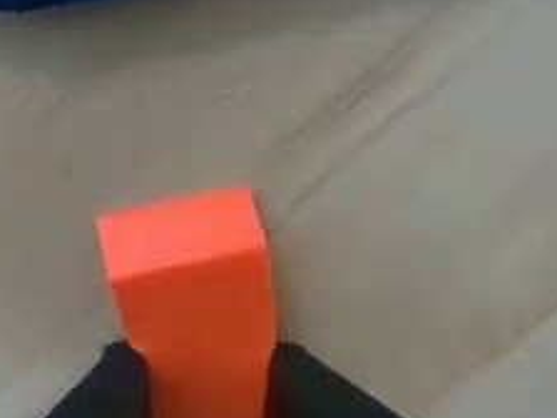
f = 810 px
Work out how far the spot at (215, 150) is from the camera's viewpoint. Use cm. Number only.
10.3
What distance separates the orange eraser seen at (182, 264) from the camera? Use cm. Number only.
9.5
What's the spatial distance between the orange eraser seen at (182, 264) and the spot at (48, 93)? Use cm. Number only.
2.7
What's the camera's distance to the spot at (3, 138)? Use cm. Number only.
9.8
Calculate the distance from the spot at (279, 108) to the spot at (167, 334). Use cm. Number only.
3.2
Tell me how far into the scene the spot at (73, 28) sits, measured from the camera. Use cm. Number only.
9.6
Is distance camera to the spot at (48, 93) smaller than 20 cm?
yes
